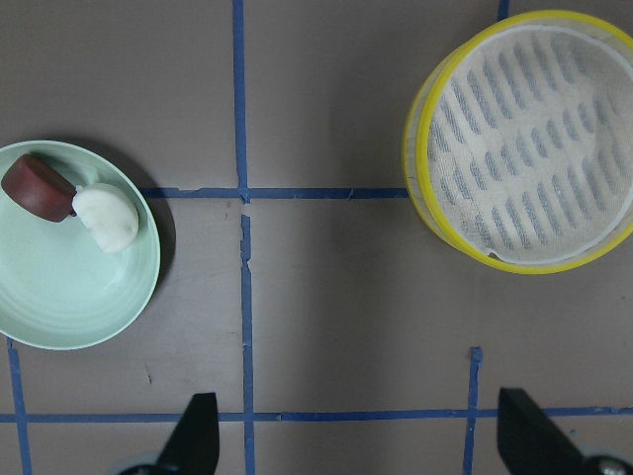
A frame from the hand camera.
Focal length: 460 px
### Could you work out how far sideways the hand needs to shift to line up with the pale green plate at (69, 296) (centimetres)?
26.7 to the left

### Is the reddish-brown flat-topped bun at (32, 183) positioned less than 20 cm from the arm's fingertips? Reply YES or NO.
NO

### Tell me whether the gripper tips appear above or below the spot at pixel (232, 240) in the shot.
below

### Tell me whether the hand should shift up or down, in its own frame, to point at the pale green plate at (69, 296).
down

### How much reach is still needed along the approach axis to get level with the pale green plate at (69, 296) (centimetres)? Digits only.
29.8

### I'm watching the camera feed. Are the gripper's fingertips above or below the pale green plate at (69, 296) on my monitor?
below

